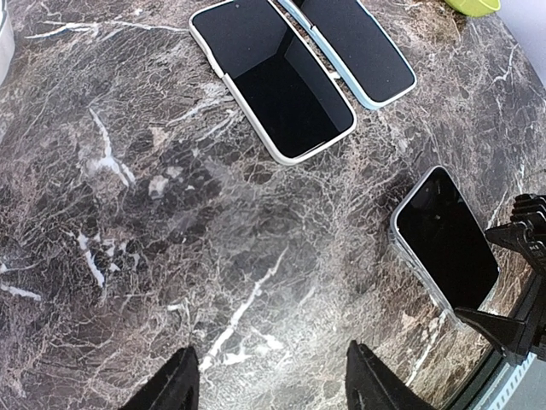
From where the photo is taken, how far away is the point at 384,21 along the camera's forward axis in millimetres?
253

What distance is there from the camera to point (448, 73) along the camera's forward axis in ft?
0.864

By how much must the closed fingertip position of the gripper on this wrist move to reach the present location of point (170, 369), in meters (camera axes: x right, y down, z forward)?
(-0.030, -0.007, -0.021)

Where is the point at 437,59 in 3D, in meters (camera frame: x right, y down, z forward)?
(0.193, -0.165, 0.262)

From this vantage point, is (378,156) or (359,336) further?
(378,156)

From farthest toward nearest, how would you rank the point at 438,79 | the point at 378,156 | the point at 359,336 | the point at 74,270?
1. the point at 438,79
2. the point at 378,156
3. the point at 359,336
4. the point at 74,270

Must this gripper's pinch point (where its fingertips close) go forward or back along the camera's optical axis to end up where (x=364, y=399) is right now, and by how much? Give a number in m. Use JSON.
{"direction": "back", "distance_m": 0.034}

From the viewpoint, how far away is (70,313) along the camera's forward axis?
16.5 centimetres

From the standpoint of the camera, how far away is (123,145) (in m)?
0.187

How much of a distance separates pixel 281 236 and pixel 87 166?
0.484 feet

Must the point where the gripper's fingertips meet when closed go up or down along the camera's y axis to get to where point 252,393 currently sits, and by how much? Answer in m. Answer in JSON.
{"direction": "down", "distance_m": 0.082}

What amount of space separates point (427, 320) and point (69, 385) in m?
0.300

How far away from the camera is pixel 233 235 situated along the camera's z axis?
0.643ft

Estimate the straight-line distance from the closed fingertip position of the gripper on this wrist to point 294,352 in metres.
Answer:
0.116

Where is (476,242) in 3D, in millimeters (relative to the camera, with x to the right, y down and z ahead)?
(198, 34, 225)

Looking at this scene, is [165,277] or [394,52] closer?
[165,277]

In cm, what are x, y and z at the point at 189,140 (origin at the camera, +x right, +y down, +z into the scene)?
(-5.3, -4.6, 19.7)

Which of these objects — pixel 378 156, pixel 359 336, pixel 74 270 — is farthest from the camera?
pixel 378 156

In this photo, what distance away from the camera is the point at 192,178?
0.195 metres

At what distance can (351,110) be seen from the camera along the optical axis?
21.2 centimetres

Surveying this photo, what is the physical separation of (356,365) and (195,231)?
14.0 centimetres

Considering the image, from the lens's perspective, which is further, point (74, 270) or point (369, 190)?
point (369, 190)

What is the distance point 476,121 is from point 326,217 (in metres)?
0.227

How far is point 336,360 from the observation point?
19.9 centimetres

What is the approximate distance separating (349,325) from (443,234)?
112 mm

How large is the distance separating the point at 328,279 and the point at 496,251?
0.687ft

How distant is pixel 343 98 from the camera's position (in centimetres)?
21.2
